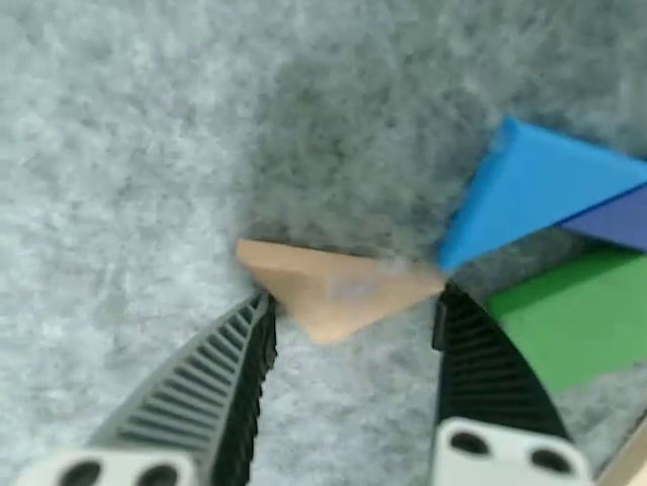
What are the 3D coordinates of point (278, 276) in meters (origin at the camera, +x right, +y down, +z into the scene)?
(-0.008, 0.009, 0.106)

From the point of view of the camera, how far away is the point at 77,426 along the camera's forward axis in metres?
0.136

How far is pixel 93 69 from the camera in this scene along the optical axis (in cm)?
8.4

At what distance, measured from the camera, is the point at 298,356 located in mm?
124

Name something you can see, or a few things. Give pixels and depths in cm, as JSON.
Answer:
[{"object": "tan triangle", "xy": [340, 288], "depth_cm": 11.0}]

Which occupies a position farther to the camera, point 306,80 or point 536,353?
point 536,353

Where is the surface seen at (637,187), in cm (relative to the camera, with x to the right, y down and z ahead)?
(6.4, -1.0, 9.1)

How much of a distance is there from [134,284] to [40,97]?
45 mm

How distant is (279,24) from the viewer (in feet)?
0.269

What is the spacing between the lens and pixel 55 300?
4.35 inches

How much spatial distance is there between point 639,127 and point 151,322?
0.387ft

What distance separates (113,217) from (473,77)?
79mm

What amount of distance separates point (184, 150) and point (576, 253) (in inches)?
3.61

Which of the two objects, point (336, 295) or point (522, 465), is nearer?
point (522, 465)

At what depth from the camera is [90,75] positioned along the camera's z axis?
0.084 m

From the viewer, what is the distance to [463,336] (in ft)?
0.329

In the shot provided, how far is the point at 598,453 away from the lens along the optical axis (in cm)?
15.0

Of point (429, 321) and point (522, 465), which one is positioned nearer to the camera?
point (522, 465)
